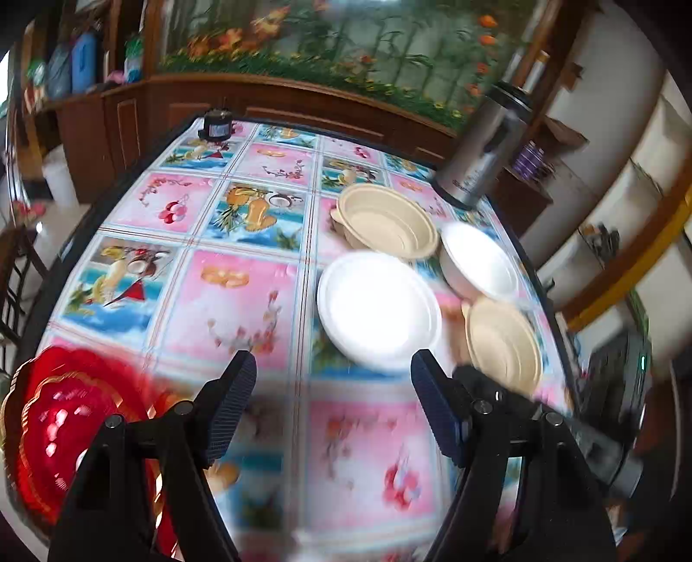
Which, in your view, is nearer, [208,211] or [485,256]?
[208,211]

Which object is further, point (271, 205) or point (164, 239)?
point (271, 205)

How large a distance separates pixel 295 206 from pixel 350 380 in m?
0.251

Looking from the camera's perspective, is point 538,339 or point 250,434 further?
point 538,339

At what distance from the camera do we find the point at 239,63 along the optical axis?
2.777 feet

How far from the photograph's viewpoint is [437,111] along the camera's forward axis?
108.9cm

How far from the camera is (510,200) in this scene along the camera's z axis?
1.245 meters

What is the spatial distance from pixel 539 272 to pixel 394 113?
114.2 centimetres

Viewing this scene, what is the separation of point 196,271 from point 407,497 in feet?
1.039

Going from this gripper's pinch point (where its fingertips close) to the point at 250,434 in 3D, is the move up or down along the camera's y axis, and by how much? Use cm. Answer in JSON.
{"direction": "down", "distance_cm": 9.2}

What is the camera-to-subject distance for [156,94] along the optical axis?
83.8 cm

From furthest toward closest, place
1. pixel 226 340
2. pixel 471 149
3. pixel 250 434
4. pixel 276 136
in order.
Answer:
pixel 276 136 → pixel 471 149 → pixel 226 340 → pixel 250 434

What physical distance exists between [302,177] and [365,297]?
25.7 cm

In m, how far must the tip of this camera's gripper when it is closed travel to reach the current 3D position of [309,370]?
0.122

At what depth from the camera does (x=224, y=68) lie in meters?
0.847

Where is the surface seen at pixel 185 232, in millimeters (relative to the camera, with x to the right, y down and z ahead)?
(-184, -64, 293)

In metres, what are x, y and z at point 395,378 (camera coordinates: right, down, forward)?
(0.066, 0.098, 0.259)

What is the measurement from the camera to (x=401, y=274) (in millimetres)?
287

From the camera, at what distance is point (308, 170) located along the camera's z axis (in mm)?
444

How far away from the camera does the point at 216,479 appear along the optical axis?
157 mm

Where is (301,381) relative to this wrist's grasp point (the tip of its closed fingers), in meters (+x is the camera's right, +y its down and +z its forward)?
(-0.028, 0.055, 0.102)

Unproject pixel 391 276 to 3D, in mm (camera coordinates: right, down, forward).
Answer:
(64, -8, 287)

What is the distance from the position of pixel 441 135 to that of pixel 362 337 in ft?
4.251

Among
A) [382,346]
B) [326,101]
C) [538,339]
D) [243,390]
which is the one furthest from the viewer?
[326,101]

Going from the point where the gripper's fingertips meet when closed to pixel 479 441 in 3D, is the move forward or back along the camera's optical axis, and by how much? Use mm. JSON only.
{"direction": "back", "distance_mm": 73}

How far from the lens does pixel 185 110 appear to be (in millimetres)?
954

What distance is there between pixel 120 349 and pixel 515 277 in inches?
20.40
